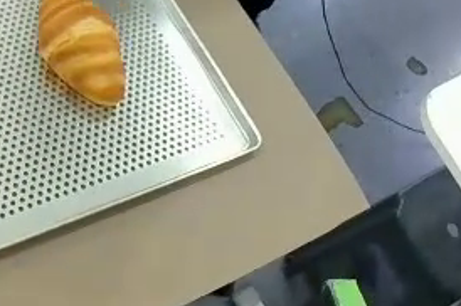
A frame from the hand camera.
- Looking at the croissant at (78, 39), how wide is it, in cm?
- around 7.3 cm
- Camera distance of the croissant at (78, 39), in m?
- around 0.535 m
